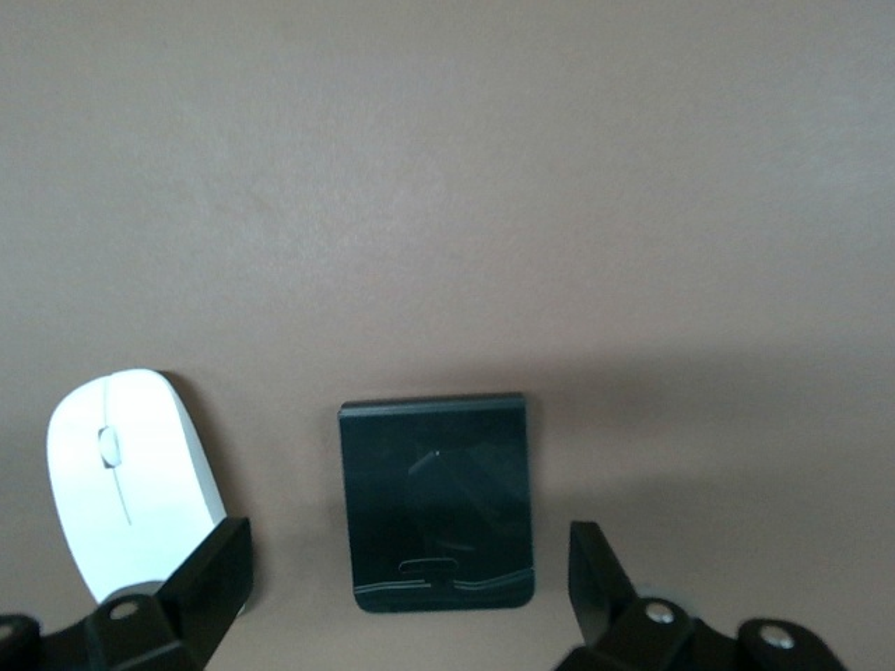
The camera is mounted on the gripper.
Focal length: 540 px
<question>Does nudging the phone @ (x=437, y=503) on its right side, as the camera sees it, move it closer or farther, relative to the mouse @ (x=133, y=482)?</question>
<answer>closer</answer>
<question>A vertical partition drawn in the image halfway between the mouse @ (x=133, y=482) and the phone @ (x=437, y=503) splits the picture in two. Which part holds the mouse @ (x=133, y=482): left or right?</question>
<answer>left</answer>
